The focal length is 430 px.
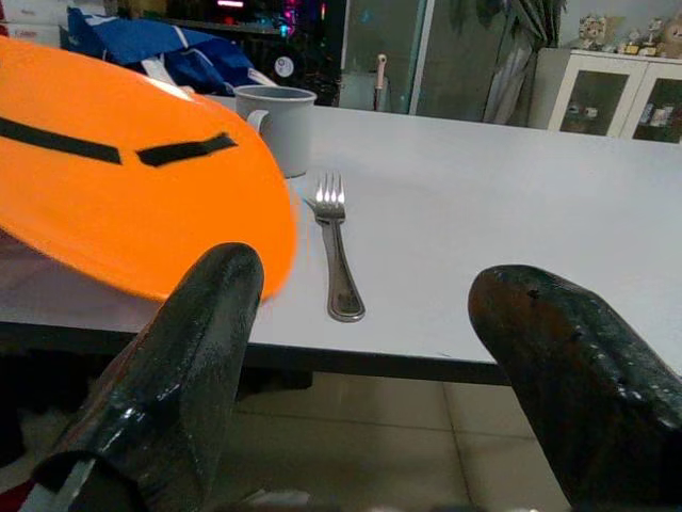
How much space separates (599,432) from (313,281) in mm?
218

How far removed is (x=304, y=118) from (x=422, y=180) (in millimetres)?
146

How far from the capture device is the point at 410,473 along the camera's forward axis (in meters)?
0.918

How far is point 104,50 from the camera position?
0.859 meters

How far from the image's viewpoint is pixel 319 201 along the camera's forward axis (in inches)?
14.24

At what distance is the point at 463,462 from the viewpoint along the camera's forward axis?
0.954 meters

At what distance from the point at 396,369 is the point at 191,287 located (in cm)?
16.5

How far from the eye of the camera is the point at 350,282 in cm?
27.6

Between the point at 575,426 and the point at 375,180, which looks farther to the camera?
the point at 375,180

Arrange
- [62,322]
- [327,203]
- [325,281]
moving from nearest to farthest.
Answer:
[62,322], [325,281], [327,203]

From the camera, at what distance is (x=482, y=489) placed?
0.901 metres

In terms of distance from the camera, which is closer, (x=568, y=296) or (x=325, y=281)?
(x=568, y=296)

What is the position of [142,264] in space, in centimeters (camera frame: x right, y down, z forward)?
(-9.8, 0.5, 21.1)

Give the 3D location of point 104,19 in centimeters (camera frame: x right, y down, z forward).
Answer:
(-47.6, -46.7, 86.1)

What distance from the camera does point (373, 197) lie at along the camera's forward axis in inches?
16.37

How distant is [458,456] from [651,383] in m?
1.031

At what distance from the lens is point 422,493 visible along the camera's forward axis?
0.881 meters

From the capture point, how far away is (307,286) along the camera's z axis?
26.8 cm

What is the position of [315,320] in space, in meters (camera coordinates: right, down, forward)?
(-0.014, 0.037, 0.239)

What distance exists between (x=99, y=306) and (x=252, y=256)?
169mm

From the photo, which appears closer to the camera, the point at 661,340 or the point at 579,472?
the point at 579,472

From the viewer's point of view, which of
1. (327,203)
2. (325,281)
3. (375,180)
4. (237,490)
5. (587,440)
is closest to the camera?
(587,440)
